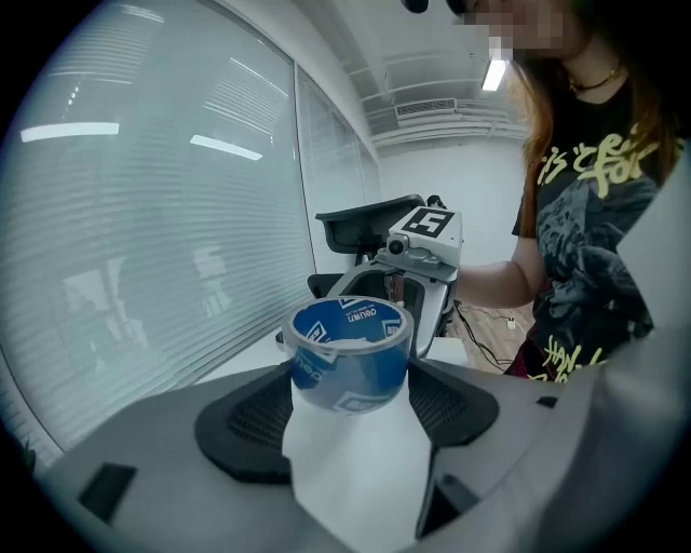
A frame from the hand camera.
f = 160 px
(1) What's the z-distance of the roll near (351, 355) from the camera? Give it in millimetres.
Solution: Maybe 74 mm.
(2) Tell me the distance between the spot at pixel (362, 157) and the roll near (351, 355). Give it in millimetres.
Solution: About 2115 mm, straight-line.
(3) how much farther is the spot at pixel (355, 179) compared to the spot at pixel (433, 278)
Give it in millimetres.
Solution: The spot at pixel (355, 179) is farther by 1259 mm.
(4) I'm trying to figure out if the spot at pixel (279, 138) or the spot at pixel (362, 157) is closer to the camera. Which?
Solution: That would be the spot at pixel (279, 138).
(5) i need the depth for the spot at pixel (404, 229)
Give it in millimetres.
Solution: Maybe 205 mm.
(6) please estimate depth for the spot at pixel (403, 349)
Give it in millimetres.
Solution: Roughly 82 mm from the viewpoint.
(7) Let me know the depth of the spot at pixel (459, 329). Give it in millimetres.
Solution: About 1515 mm from the camera.
